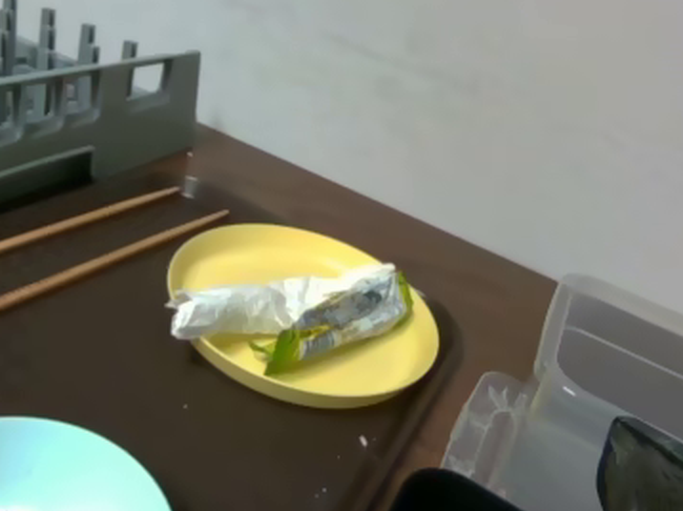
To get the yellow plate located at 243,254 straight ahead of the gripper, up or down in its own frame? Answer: down
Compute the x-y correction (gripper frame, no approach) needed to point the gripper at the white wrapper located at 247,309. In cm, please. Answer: 2.5 to the left, then 11.7 down
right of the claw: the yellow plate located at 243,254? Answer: No
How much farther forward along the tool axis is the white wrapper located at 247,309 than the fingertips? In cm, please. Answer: 24.6
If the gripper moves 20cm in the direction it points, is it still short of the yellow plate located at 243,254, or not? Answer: Yes
